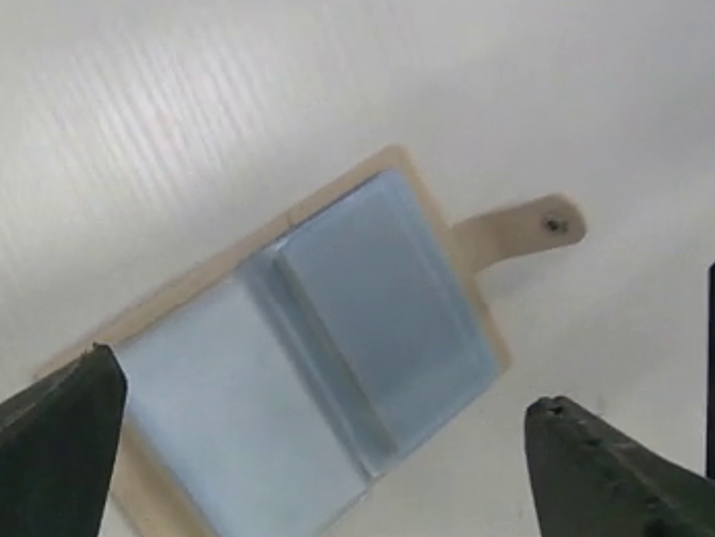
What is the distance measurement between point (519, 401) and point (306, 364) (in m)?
0.10

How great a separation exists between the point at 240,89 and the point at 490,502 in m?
0.19

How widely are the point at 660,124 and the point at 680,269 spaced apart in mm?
70

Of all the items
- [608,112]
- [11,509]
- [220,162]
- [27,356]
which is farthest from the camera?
[608,112]

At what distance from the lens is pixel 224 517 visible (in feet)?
0.89

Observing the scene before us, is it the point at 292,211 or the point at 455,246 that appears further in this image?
the point at 455,246

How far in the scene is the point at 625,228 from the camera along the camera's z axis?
373 mm

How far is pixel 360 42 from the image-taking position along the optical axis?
1.011 ft

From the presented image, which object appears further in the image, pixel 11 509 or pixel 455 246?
pixel 455 246

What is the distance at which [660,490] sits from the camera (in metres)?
0.09

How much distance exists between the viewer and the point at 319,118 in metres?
0.30

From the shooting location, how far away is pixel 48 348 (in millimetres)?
248

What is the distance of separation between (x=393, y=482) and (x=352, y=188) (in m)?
0.11

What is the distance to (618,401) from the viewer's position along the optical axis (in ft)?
1.21

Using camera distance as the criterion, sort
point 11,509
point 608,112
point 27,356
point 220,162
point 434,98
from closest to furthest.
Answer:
point 11,509 < point 27,356 < point 220,162 < point 434,98 < point 608,112

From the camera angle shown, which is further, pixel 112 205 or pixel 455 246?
pixel 455 246

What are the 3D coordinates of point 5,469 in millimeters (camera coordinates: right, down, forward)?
(-46, 26, 104)

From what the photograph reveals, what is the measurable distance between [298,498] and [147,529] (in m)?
0.05

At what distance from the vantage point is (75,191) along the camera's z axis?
255mm

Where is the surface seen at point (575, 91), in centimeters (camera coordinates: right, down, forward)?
(9.6, -7.8, 36.1)

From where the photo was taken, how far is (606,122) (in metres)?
0.37

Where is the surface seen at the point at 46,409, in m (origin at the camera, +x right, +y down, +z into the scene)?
(-0.049, 0.022, 0.126)

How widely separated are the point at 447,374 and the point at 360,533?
6.9cm
